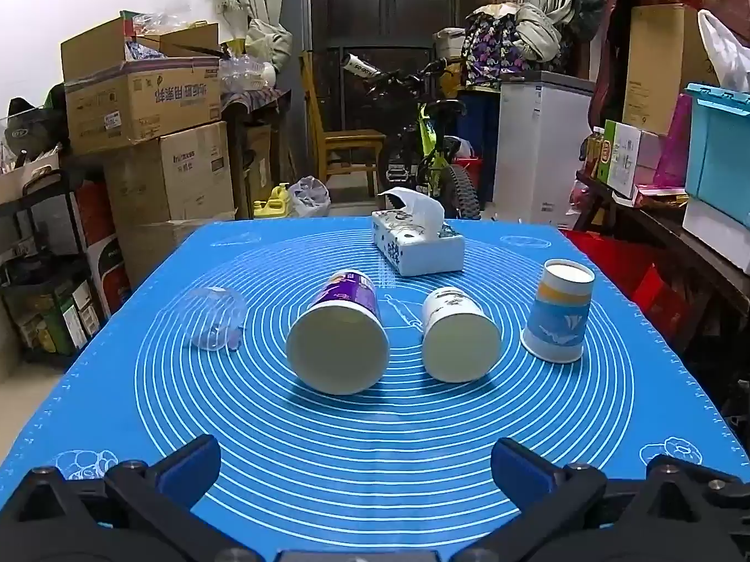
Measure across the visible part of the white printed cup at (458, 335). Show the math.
Actual size: about 6.6 cm
Edge pixels: (422, 335), (501, 335)
Size in pixels = 501 - 422 = 79 px
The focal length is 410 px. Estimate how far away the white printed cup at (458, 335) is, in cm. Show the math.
Depth = focal length * actual size / size in pixels = 410 * 6.6 / 79 = 34.3 cm
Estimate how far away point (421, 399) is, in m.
0.33
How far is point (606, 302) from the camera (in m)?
0.47
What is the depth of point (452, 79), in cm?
209.0
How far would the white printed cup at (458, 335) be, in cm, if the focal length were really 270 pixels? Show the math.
Depth = focal length * actual size / size in pixels = 270 * 6.6 / 79 = 22.6 cm
